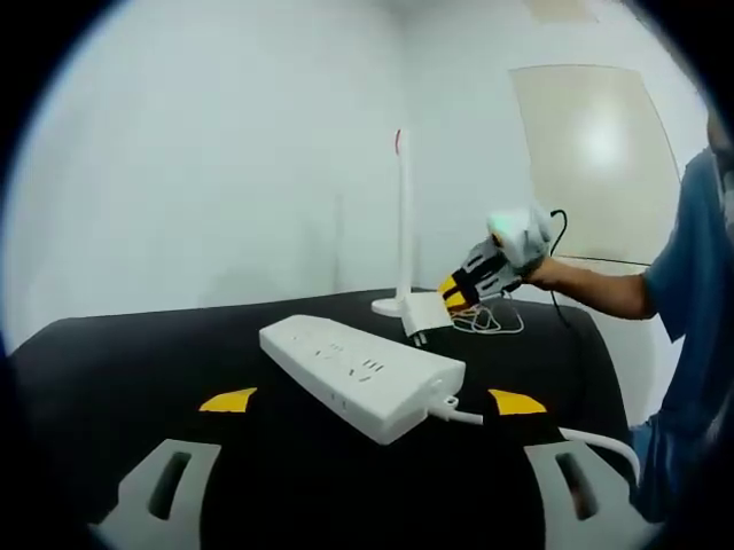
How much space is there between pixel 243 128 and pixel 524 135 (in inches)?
33.65

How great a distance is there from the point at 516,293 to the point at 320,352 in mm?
694

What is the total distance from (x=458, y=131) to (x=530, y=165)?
31.6cm

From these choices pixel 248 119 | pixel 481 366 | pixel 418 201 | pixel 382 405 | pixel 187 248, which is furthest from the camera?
pixel 418 201

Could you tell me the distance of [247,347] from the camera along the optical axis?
0.266 meters

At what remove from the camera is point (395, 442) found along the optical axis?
0.402ft

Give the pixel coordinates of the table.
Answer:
(138,367)

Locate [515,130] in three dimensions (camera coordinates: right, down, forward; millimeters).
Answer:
(492, -511, 600)

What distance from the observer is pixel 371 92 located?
76.1 centimetres

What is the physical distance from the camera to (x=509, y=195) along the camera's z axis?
668 millimetres

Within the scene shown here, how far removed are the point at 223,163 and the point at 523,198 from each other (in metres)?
0.865

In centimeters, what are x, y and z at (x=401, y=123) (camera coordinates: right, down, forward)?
(13.6, -69.3, 90.5)

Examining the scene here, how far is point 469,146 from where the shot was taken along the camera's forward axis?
2.427 ft

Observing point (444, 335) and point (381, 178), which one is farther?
point (381, 178)

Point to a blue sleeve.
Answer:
(688, 275)

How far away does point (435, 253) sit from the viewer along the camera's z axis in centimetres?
90.5

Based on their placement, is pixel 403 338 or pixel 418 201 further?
pixel 418 201

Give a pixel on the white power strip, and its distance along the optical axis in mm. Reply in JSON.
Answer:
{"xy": [361, 372], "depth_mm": 161}

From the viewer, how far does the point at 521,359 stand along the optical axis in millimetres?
231

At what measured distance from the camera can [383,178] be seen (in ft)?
2.788
